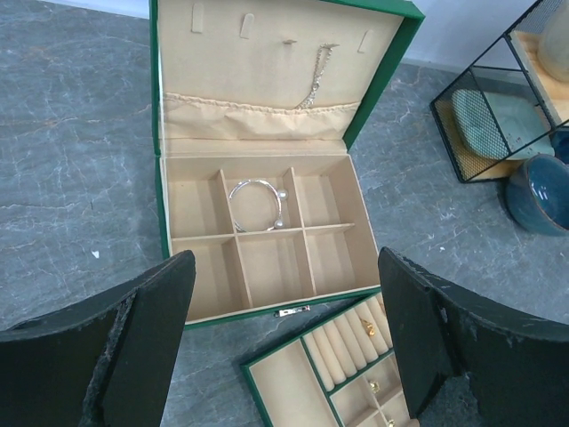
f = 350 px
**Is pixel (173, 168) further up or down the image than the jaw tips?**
up

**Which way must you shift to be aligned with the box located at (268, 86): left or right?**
left

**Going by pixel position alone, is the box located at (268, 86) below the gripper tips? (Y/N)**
N

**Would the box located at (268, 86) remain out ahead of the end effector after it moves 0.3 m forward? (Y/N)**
N

